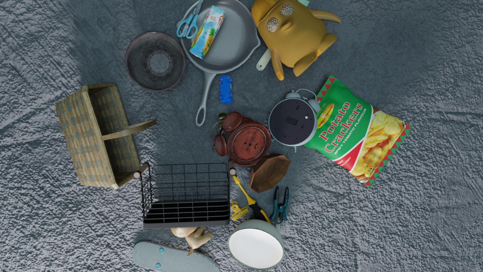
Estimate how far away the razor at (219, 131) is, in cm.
92.7
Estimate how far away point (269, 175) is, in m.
0.909
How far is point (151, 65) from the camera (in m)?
0.837
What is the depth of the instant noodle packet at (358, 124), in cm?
91.2
